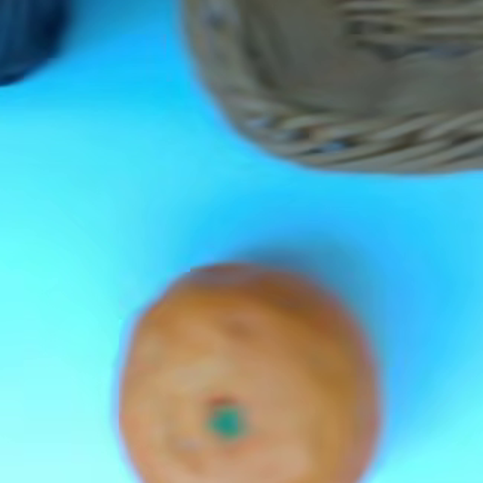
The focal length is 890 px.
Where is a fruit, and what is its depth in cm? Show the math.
Location: (248, 400)
Opposite edges: (124, 375), (378, 435)
Span in pixels = sqrt((378 - 124)^2 + (435 - 375)^2) = 261 px
Actual span: about 7.1 cm
Depth = focal length * actual span / span in pixels = 890 * 7.1 / 261 = 24.2 cm
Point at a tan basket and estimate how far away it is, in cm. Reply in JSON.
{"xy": [381, 31], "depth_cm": 26.4}
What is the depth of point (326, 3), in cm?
25.9
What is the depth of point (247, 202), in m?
0.27
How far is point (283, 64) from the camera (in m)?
0.23
